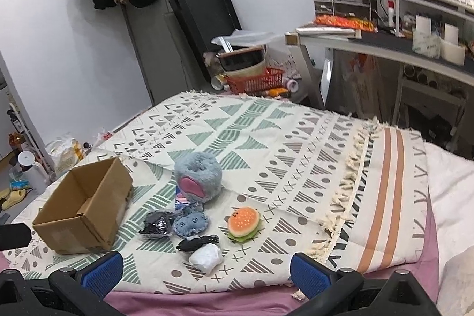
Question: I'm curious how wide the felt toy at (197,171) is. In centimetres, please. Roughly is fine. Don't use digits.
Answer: Nine centimetres

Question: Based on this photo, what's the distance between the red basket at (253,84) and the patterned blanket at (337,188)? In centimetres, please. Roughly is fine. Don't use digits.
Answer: Fifty-two centimetres

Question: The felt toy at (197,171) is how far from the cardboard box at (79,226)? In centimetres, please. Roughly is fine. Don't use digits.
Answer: Twenty-four centimetres

